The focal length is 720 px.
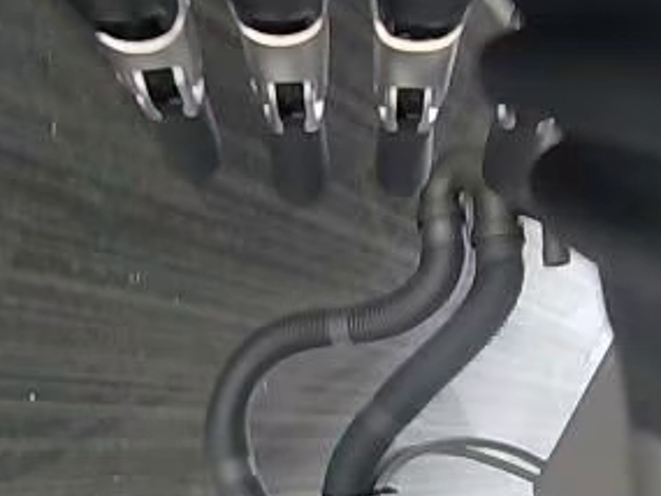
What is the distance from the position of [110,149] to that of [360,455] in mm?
400

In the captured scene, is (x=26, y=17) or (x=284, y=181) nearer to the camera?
(x=284, y=181)

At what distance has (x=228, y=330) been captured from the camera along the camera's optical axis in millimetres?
945

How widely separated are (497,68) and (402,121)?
0.092 m

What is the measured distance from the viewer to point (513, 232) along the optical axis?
590 mm

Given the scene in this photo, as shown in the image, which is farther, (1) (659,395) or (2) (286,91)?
(2) (286,91)

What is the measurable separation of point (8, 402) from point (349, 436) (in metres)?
0.396

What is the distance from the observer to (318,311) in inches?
26.29

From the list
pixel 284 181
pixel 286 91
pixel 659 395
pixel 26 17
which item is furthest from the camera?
pixel 26 17

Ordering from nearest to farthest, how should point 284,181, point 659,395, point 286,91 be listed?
point 659,395 < point 286,91 < point 284,181

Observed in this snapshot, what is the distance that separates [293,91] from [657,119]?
10.8cm

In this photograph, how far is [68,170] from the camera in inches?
29.07

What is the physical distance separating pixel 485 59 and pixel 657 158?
0.020 m

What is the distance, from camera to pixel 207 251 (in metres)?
0.881

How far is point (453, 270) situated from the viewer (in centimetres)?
62.1

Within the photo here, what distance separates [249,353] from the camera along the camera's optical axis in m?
0.676

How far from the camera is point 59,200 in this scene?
2.431 ft

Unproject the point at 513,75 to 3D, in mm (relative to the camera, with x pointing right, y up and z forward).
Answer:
(17, 16, 68)

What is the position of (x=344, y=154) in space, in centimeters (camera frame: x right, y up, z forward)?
(1.8, 12.1, 97.3)

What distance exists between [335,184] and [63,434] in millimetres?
454

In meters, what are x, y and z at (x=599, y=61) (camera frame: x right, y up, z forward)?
(0.022, 0.015, 0.059)

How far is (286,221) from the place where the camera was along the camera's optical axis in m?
0.948
